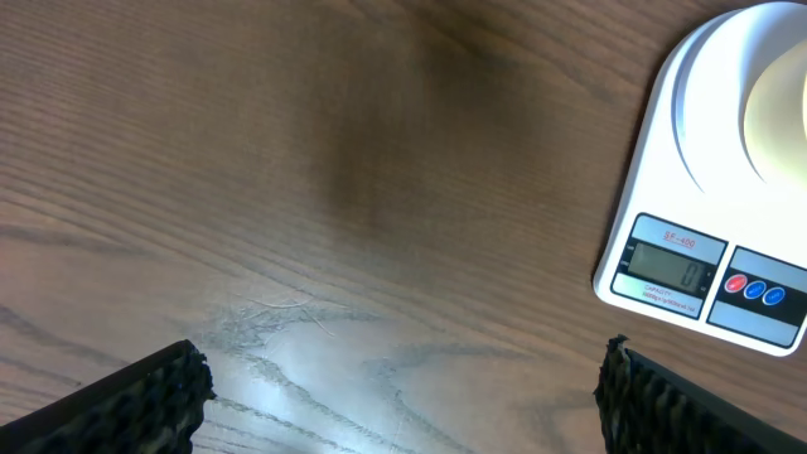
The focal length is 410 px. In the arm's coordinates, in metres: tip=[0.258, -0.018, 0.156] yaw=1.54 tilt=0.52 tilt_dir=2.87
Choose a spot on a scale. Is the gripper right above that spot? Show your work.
Scale: pixel (701, 269)
Spot straight below the gripper: (370, 292)
Error right in the picture: about 0.214 m
Error up in the picture: about 0.016 m
Picture right, in the arm's axes = (cos(yaw), sin(yaw)) = (cos(1.54), sin(1.54)) = (0.031, 1.000)
Picture up, in the arm's axes = (-sin(yaw), cos(yaw)) = (-1.000, 0.031)
Move = error right * picture right + error up * picture up = 0.214 * (0.031, 1.000) + 0.016 * (-1.000, 0.031) = (-0.009, 0.214) m
New position = tip + move = (0.258, -0.018) + (-0.009, 0.214) = (0.249, 0.196) m
Length of the move = sqrt((-0.009)^2 + 0.214^2) = 0.214 m
Lined up (within 0.02 m)? 0.214 >= 0.02, so no
